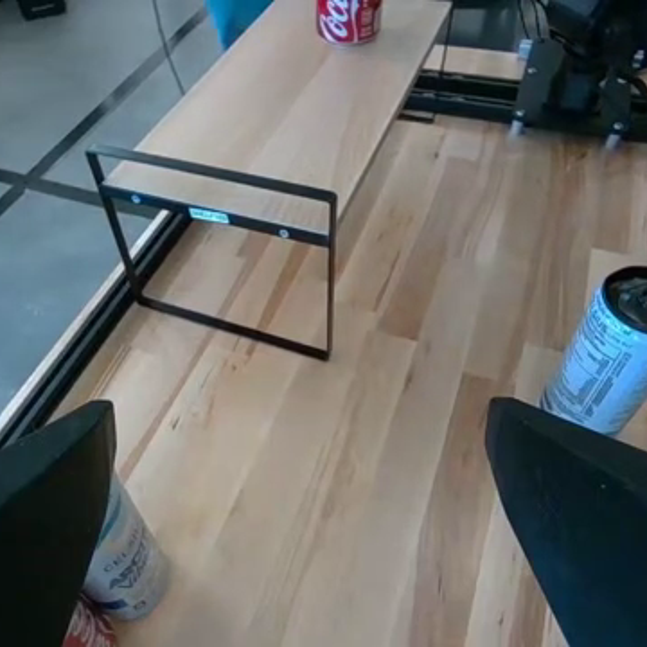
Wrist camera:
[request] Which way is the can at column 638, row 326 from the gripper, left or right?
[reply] right
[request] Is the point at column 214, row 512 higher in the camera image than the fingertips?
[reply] No.
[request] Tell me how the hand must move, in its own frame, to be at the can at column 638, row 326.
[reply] 209 mm to the right, then 55 mm down, then 212 mm forward.
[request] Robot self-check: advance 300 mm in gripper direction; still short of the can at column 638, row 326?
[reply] No.
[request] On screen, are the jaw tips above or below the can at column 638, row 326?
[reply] Below.
